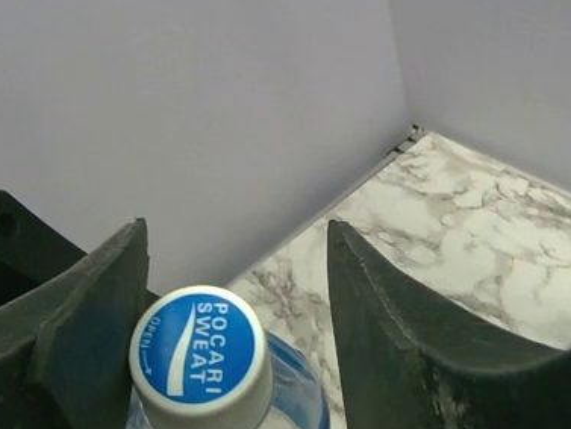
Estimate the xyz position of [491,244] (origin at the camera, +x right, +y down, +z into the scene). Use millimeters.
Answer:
(260, 37, 766)

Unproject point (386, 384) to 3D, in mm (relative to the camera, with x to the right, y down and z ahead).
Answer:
(12, 21, 76)

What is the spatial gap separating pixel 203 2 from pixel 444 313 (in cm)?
62.2

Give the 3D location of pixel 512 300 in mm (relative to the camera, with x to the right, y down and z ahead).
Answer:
(262, 98, 707)

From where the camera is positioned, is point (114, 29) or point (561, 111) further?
point (561, 111)

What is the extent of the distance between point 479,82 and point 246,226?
374mm

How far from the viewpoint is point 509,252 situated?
29.59 inches

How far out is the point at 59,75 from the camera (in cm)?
58.6

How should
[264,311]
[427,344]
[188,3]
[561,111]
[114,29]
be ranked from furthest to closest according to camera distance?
[264,311]
[561,111]
[188,3]
[114,29]
[427,344]

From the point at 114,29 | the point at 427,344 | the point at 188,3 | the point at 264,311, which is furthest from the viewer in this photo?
the point at 264,311

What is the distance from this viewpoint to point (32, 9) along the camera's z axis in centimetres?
54.0

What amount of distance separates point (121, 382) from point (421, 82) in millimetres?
835

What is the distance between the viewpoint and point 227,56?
2.298 feet

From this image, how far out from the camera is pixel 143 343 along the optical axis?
0.13 m

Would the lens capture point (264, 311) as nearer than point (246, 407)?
No

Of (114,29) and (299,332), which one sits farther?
(299,332)

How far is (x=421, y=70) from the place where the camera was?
0.87m

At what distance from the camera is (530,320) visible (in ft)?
2.25

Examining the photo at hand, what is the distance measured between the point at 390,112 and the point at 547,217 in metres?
0.29

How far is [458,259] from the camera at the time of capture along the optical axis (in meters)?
0.76

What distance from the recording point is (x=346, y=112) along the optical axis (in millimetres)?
872

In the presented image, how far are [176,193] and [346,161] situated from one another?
0.962 ft

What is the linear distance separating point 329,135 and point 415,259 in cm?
22.0
